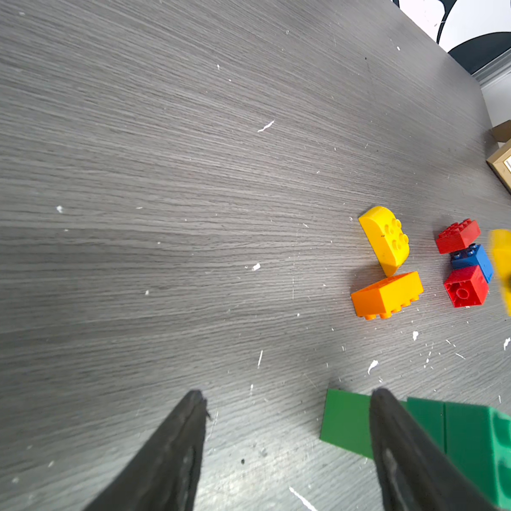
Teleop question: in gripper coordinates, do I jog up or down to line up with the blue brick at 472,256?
down

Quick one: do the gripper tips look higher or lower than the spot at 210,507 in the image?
higher

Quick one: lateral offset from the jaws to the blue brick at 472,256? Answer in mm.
238 right

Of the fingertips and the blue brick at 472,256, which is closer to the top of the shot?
the blue brick at 472,256

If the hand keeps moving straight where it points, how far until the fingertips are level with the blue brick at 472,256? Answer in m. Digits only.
0.252

